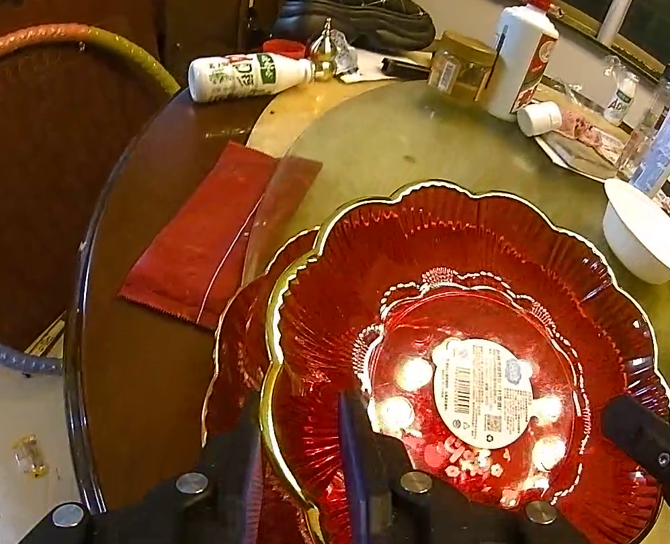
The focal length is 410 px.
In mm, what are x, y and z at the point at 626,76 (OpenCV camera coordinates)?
(676, -456, 698)

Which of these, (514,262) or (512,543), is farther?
(514,262)

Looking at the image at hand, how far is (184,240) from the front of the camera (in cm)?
26.5

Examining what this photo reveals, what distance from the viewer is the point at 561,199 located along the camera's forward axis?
43.2cm

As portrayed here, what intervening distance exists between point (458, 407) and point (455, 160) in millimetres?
339

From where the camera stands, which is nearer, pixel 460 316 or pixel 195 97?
pixel 460 316

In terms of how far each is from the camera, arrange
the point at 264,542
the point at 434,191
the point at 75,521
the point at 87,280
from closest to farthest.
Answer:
the point at 75,521 → the point at 264,542 → the point at 434,191 → the point at 87,280

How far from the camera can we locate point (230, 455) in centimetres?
8.6

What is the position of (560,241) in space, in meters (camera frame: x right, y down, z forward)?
(0.101, -0.015, 0.167)

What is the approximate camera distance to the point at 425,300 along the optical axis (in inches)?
6.54

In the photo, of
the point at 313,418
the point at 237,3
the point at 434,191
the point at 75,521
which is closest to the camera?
the point at 75,521

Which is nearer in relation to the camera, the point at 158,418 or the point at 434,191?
the point at 434,191

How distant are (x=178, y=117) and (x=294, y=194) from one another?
0.615 ft

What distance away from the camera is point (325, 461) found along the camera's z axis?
11.5 centimetres

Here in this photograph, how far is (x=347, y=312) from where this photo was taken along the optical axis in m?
0.149

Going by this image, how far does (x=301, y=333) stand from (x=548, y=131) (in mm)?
503

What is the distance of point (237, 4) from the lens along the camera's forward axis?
1.285 metres

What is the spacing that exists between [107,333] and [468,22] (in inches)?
68.84

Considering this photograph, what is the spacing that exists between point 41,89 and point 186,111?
0.682m

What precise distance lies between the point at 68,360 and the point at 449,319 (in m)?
0.217

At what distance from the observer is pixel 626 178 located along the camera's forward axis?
0.497 metres

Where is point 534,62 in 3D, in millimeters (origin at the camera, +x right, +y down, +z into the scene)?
(252, -263, 427)

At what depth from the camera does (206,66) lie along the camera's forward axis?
0.387 meters
